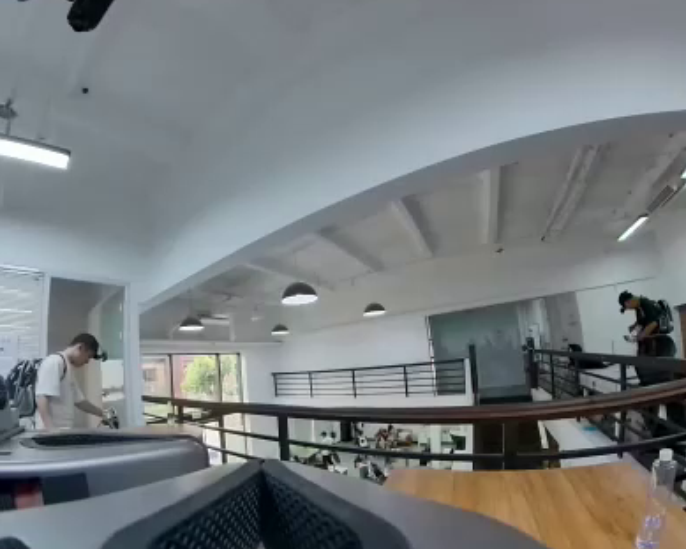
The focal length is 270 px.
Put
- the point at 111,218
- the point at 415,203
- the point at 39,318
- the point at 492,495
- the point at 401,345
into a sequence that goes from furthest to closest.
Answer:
the point at 401,345 > the point at 415,203 > the point at 111,218 > the point at 39,318 > the point at 492,495

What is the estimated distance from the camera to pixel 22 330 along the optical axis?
49.18 inches

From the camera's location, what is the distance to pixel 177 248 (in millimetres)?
2246

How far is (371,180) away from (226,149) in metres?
1.489

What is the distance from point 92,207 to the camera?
214.9cm

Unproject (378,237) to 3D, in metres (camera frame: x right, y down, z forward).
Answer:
(0.671, -0.703, 5.301)

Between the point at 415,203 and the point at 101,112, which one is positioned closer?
the point at 101,112

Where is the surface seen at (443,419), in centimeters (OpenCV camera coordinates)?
(48.5, 62.1, 111.1)

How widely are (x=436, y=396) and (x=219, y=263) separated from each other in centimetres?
588.2

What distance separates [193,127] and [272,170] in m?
1.200

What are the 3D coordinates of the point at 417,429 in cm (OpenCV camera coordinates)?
(214.8, 393.6, 643.2)

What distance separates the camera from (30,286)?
1.426 m

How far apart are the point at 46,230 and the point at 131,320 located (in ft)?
4.400

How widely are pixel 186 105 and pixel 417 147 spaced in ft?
6.527

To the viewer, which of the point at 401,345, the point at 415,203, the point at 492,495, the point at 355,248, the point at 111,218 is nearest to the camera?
the point at 492,495

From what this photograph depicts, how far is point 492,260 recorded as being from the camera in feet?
19.541

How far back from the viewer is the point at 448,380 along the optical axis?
19.737ft

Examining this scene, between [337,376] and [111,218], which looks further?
[337,376]

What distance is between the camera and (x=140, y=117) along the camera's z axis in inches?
74.17

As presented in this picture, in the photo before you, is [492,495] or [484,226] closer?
[492,495]

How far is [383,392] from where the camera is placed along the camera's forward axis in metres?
6.378

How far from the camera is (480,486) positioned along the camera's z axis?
779 mm

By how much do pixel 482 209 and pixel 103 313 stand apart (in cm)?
592.7
